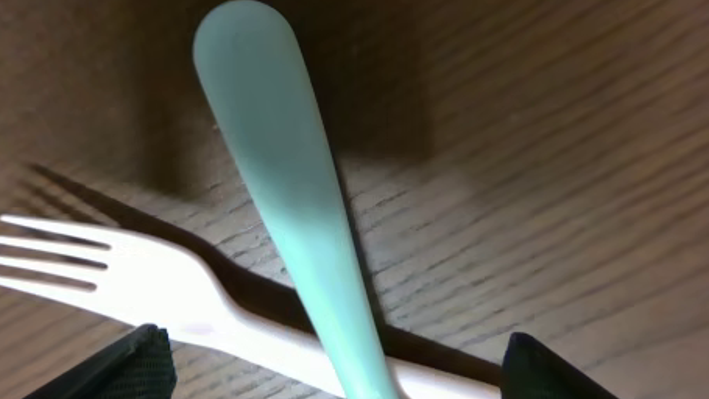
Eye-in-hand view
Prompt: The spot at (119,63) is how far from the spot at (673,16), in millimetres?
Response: ~124 millimetres.

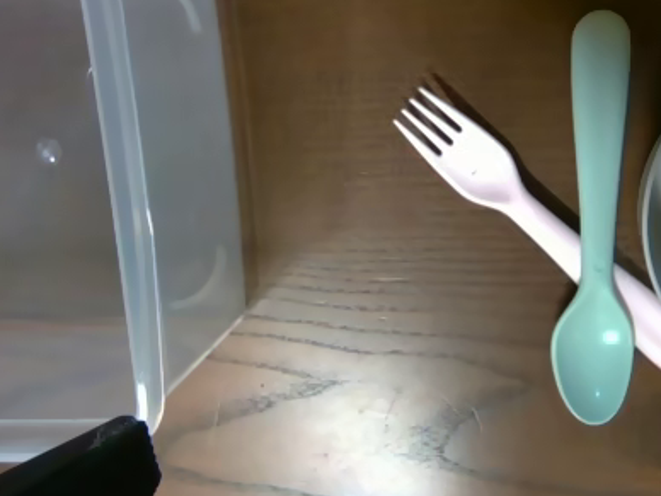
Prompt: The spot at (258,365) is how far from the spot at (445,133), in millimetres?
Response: ~136 millimetres.

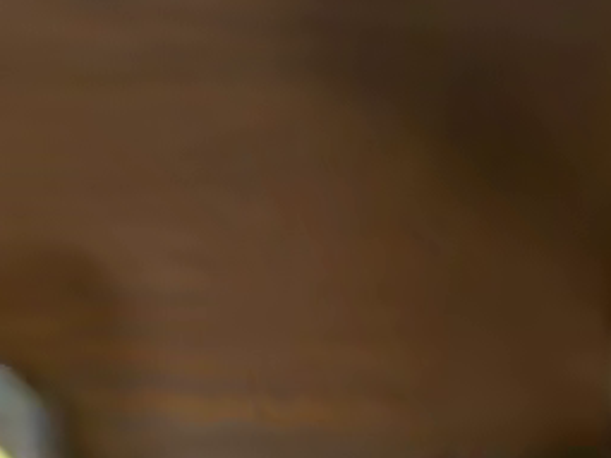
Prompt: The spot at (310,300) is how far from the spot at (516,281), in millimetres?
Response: ~107 millimetres.

